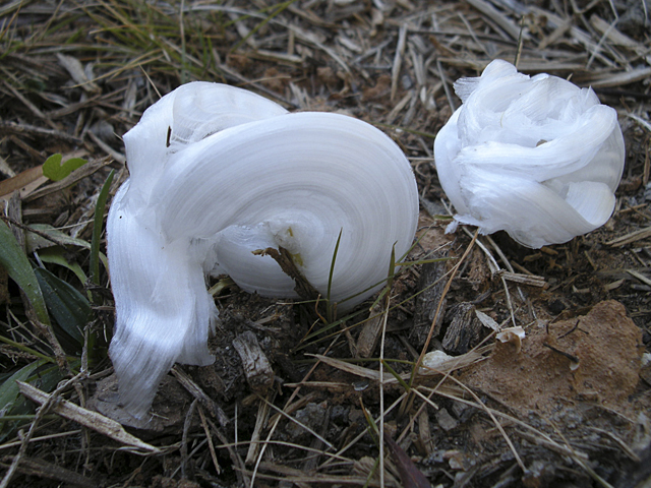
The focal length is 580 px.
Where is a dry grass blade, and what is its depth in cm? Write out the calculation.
Position in the image: (89, 419)
Edge pixels: (18, 385), (157, 452)
Size in the image = sqrt((157 - 18)**2 + (452 - 385)**2) = 154 px
Real size ~ 4.0 cm
Distance = focal length * real size / size in the image = 580 * 4.0 / 154 = 15.1 cm
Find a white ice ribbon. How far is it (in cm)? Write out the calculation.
Position in the image: (242, 210)
Edge pixels: (114, 293), (386, 137)
Size in the image = sqrt((386 - 114)**2 + (293 - 137)**2) = 314 px
Real size ~ 8.3 cm
Distance = focal length * real size / size in the image = 580 * 8.3 / 314 = 15.3 cm
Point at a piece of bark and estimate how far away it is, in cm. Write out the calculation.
Position in the image: (428, 301)
Edge pixels: (418, 348), (438, 252)
Size in the image = sqrt((438 - 418)**2 + (348 - 252)**2) = 98 px
Real size ~ 3.0 cm
Distance = focal length * real size / size in the image = 580 * 3.0 / 98 = 17.8 cm
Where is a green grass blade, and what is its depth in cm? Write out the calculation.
Position in the image: (99, 229)
Edge pixels: (93, 282), (111, 170)
Size in the image = sqrt((111 - 93)**2 + (282 - 170)**2) = 113 px
Real size ~ 3.4 cm
Distance = focal length * real size / size in the image = 580 * 3.4 / 113 = 17.5 cm
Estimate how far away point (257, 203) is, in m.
0.149
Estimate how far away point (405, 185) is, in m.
0.156
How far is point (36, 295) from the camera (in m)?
0.174
